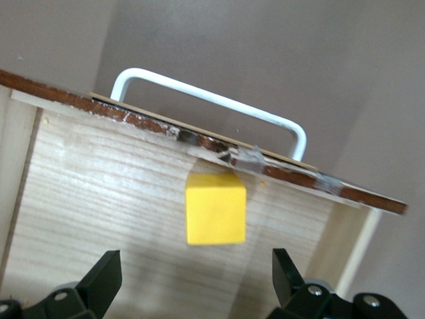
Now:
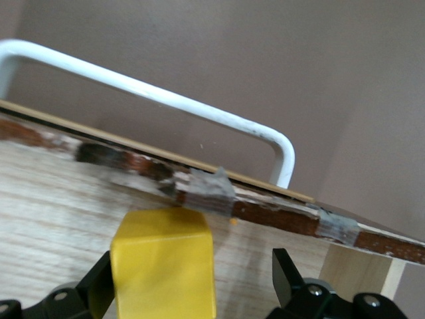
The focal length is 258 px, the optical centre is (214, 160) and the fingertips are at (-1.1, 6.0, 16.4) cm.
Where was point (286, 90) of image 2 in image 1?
[307, 85]
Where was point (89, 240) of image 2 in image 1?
[165, 193]
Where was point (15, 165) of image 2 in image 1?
[123, 143]
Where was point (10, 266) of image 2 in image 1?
[119, 207]
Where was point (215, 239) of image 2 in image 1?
[247, 194]
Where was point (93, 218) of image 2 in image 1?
[169, 178]
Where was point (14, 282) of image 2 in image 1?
[120, 217]
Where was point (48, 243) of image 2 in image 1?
[141, 194]
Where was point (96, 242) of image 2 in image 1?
[170, 195]
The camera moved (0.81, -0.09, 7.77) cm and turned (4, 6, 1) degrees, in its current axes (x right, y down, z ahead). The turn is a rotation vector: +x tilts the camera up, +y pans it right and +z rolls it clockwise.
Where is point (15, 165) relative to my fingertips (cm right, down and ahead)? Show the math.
Match in image 1: (123, 143)
Lens distortion: small
Corrected for the turn = (123, 143) rotated by (-4, -6, -1) degrees = (91, 163)
Parallax in x = 91 - 15 = 76 px
Pixels from centre = 91 - 214 = -123 px
Depth = (focal length * move right - pixels from centre * move ahead) / parallax = (258 * 0.81 - (-123) * 7.77) / 76 = (208.98 - (-955.71)) / 76 = 1164.69 / 76 = 15.3 cm
Right of the camera = (x - centre x) * depth / focal length = (15 - 214) * 15.3 / 258 = -11.8 cm
Down from the camera = (y - centre y) * depth / focal length = (165 - 160) * 15.3 / 258 = 0.3 cm
Offset = (right, down, depth) - fingertips = (-11.8, 0.3, 15.3) - (-1.1, 6.0, 16.4) = (-10.7, -5.7, -1.1) cm
Would the fingertips close on that exact spot? no
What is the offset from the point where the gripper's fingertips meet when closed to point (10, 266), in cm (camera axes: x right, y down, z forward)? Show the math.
Match in image 1: (119, 207)
Lens distortion: small
Corrected for the turn = (119, 207) rotated by (-4, -6, -1) degrees = (86, 231)
Parallax in x = 86 - 10 = 76 px
Pixels from centre = 86 - 214 = -128 px
Depth = (focal length * move right - pixels from centre * move ahead) / parallax = (258 * 0.81 - (-128) * 7.77) / 76 = (208.98 - (-994.56)) / 76 = 1203.54 / 76 = 15.8 cm
Right of the camera: about -12.6 cm
Down from the camera: about 6.6 cm
Offset = (right, down, depth) - fingertips = (-12.6, 6.6, 15.8) - (-1.1, 6.0, 16.4) = (-11.5, 0.6, -0.6) cm
Would the fingertips close on that exact spot? no
